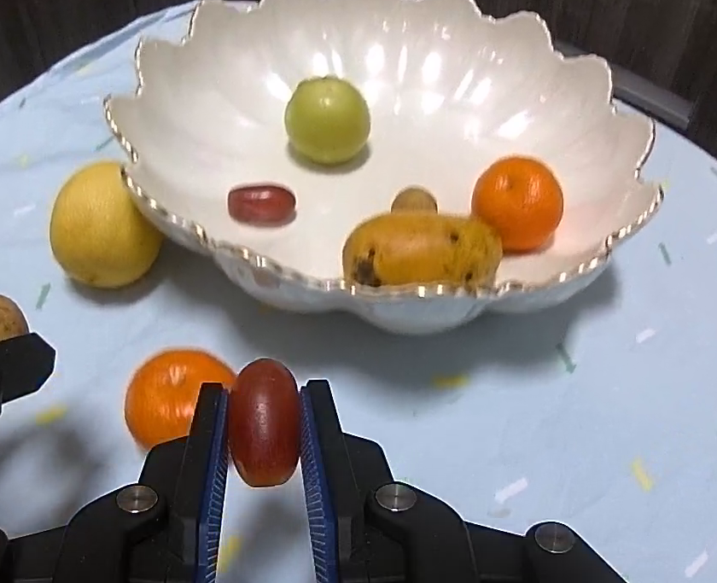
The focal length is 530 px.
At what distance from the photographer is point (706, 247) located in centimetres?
28.3

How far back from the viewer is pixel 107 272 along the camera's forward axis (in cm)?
21.3

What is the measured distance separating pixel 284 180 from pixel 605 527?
234mm

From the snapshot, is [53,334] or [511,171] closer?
[53,334]

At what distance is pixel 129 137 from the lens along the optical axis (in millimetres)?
220

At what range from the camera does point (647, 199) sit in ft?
0.68

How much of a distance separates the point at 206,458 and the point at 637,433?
197 millimetres

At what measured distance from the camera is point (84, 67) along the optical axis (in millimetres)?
351

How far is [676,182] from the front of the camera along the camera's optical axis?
0.32 meters

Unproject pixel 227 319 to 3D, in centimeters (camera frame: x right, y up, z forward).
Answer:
(-5.9, -1.3, 23.2)

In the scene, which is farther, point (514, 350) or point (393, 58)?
point (393, 58)

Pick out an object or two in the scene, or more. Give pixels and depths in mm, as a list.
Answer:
- yellow citrus (102, 227): 203 mm
- red date (264, 423): 112 mm
- white bowl (554, 287): 179 mm

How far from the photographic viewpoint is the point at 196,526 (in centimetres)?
7.4

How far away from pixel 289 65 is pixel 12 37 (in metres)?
0.68

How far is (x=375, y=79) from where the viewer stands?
0.34m

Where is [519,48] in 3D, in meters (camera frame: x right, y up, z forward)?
(0.113, 0.158, 0.314)

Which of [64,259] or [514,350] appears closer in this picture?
[64,259]

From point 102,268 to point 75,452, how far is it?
8.2cm
